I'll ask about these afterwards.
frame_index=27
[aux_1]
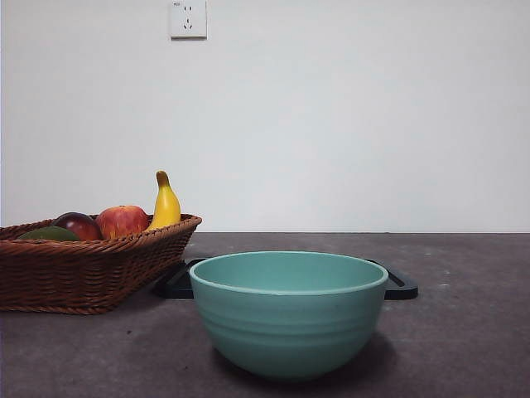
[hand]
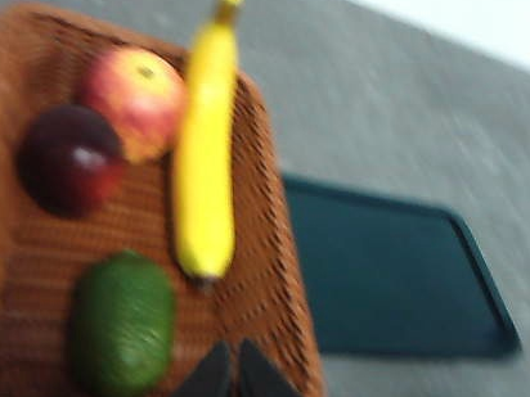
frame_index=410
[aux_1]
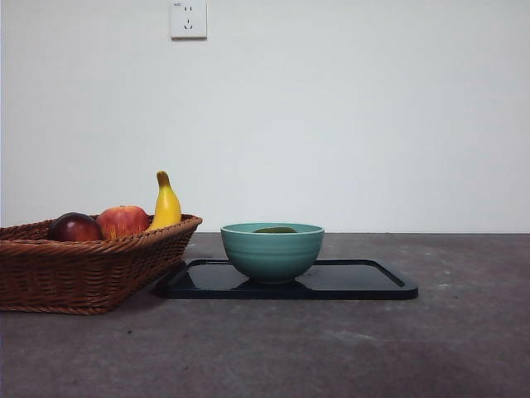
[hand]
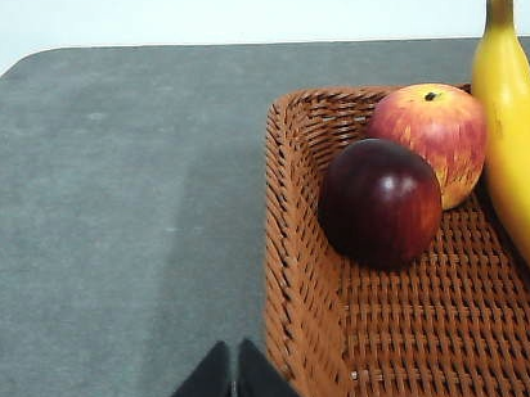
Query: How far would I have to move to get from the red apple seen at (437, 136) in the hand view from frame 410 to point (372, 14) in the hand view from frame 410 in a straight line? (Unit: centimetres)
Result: The 3D distance between the red apple seen at (437, 136) in the hand view from frame 410 and point (372, 14) in the hand view from frame 410 comes to 40.7 cm.
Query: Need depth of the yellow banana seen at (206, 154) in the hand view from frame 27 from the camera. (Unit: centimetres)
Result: The yellow banana seen at (206, 154) in the hand view from frame 27 is at a depth of 39.6 cm.
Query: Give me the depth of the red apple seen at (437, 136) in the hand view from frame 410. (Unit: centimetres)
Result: Seen from the camera, the red apple seen at (437, 136) in the hand view from frame 410 lies at a depth of 32.8 cm.
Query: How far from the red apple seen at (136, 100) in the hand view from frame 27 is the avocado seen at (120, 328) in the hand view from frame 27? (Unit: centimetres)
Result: In the real scene, the avocado seen at (120, 328) in the hand view from frame 27 and the red apple seen at (136, 100) in the hand view from frame 27 are separated by 15.1 cm, point to point.
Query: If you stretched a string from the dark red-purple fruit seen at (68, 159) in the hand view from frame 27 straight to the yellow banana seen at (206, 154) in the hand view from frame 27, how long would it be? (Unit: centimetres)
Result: The segment joining the dark red-purple fruit seen at (68, 159) in the hand view from frame 27 and the yellow banana seen at (206, 154) in the hand view from frame 27 has a length of 10.1 cm.
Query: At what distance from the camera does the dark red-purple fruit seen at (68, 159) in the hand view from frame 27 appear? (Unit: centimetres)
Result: The distance between the camera and the dark red-purple fruit seen at (68, 159) in the hand view from frame 27 comes out to 32.4 cm.
